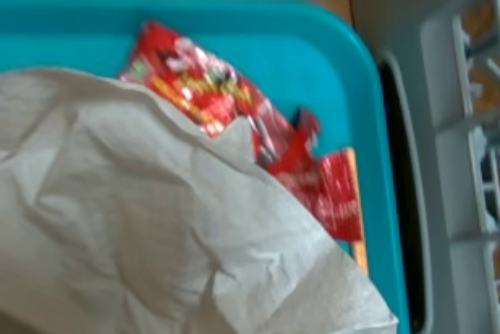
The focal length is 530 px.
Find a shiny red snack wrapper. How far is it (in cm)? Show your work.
Pixel: (190, 77)
Edge pixels: (140, 39), (358, 201)
Size in pixels = √((358 − 140)² + (201 − 39)²) = 272 px
Actual size ≈ 12.4 cm
Distance from the camera = focal length × actual size / size in pixels = 530 × 12.4 / 272 = 24.2 cm
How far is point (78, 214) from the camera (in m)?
0.123
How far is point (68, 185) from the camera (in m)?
0.121
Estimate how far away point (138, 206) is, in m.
0.118
